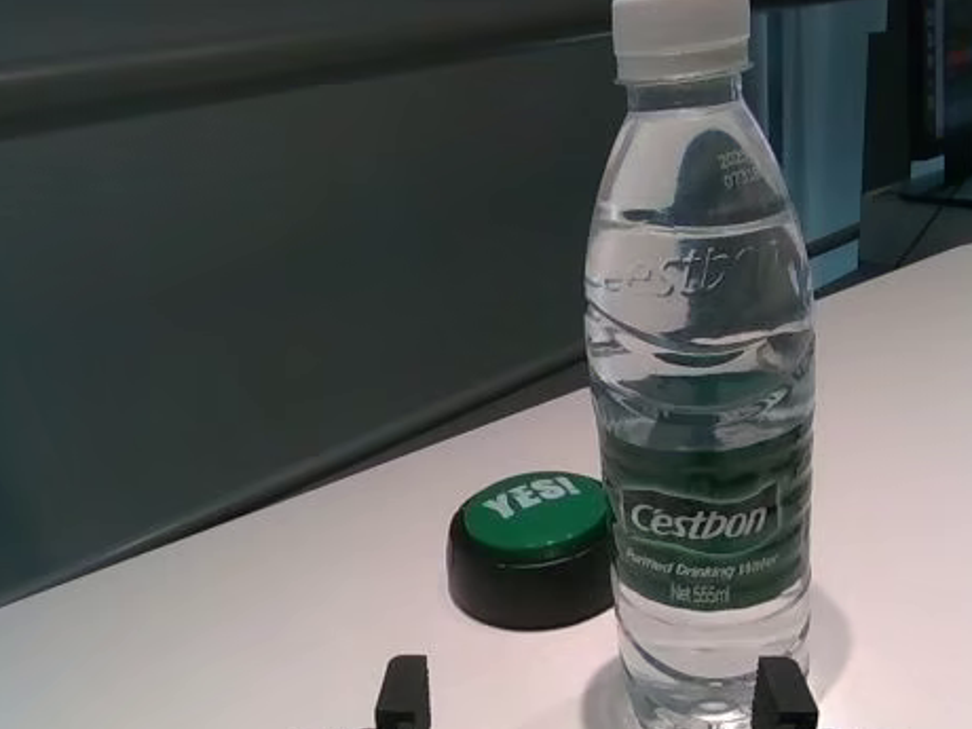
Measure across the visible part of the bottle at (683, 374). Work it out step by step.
Actual span ≈ 5.9 cm
Opposite edges: (590, 381), (813, 366)
Span in the image = √((813 − 590)² + (381 − 366)²) = 224 px
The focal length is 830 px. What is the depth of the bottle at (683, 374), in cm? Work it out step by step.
Distance = focal length × actual span ÷ span in the image = 830 × 5.9 ÷ 224 = 21.9 cm
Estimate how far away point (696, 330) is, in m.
0.201
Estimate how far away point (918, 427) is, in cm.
45.8
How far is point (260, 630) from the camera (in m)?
0.369
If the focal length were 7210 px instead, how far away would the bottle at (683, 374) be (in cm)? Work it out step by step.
Distance = focal length × actual span ÷ span in the image = 7210 × 5.9 ÷ 224 = 189.9 cm
